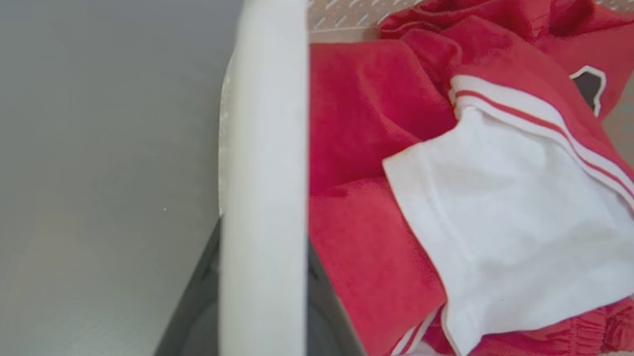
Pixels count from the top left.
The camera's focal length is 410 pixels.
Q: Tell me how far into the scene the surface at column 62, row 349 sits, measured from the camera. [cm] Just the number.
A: 17.7
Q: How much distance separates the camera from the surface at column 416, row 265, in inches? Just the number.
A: 6.8
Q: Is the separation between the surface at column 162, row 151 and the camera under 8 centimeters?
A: Nope
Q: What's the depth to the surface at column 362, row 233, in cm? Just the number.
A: 16.1
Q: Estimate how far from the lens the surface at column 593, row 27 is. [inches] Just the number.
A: 9.1
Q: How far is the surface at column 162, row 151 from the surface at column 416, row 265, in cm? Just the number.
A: 12.8
